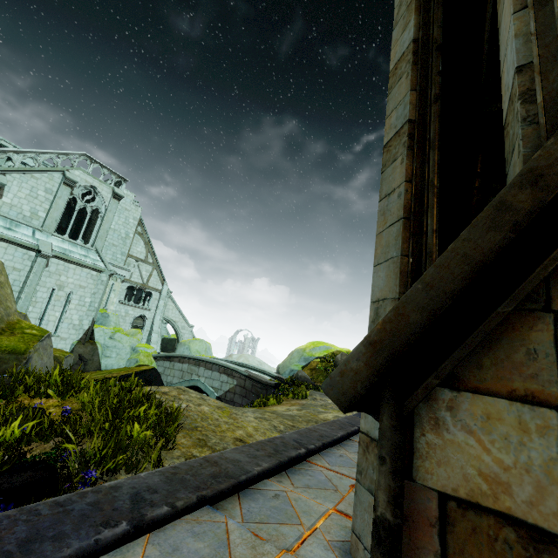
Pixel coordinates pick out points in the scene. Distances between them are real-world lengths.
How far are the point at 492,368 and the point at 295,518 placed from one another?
9.12 ft

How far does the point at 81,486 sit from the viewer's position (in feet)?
8.57

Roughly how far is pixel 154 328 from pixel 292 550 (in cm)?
2956

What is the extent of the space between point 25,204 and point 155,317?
1462 cm

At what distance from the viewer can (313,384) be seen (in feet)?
48.6

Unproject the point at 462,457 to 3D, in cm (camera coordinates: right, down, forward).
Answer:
(57, 55, 87)

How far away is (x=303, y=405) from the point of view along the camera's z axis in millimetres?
10828

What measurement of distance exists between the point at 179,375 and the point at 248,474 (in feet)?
60.3

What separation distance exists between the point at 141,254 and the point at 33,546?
96.1 ft

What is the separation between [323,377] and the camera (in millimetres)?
17938

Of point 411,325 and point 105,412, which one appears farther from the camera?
point 105,412

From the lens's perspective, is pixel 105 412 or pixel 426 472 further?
pixel 105 412

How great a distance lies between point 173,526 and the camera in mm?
2252

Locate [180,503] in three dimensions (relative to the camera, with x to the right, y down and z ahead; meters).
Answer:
(-0.85, 1.94, 2.42)

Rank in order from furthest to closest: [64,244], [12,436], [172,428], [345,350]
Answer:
[345,350]
[64,244]
[172,428]
[12,436]

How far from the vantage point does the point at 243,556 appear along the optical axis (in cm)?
205

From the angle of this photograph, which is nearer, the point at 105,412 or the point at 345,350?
the point at 105,412

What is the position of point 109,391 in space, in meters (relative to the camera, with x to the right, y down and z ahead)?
(-2.92, 1.95, 4.81)

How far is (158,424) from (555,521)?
4362 millimetres

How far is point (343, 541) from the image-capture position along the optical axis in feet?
8.29

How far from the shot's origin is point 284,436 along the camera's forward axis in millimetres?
4996

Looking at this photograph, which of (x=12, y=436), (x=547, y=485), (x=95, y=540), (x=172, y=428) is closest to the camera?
(x=547, y=485)

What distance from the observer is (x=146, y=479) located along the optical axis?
8.91 ft
